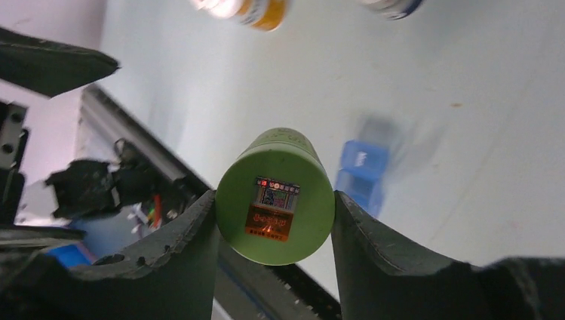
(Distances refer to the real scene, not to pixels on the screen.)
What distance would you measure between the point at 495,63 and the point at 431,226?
14.6cm

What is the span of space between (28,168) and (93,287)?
0.859 meters

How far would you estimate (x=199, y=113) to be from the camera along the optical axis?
0.475m

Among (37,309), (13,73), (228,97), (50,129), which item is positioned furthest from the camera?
(50,129)

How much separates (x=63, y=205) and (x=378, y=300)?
1.537ft

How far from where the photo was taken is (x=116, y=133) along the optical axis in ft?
2.070

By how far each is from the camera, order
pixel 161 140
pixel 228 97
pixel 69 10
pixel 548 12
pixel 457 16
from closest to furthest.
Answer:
pixel 548 12 → pixel 457 16 → pixel 228 97 → pixel 161 140 → pixel 69 10

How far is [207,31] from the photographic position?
445 mm

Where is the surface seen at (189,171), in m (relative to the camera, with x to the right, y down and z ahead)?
(-0.146, 0.018, 0.509)

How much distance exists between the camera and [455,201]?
28.2 cm

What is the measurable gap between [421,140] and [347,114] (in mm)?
77

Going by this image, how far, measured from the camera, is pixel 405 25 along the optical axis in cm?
28.9

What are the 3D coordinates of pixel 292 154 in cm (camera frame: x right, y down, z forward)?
(0.4, -0.2, 12.5)

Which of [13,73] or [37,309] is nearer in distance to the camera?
[37,309]

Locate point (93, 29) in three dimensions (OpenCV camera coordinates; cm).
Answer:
(-38.6, -26.6, 65.1)

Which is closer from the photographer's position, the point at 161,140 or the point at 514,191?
the point at 514,191

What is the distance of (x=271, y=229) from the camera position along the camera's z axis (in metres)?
0.130

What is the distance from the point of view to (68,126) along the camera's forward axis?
72.7cm

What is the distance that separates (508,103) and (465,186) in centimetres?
7.3

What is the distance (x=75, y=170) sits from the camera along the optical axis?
0.450 metres

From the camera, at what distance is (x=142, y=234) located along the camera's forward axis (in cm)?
60.7
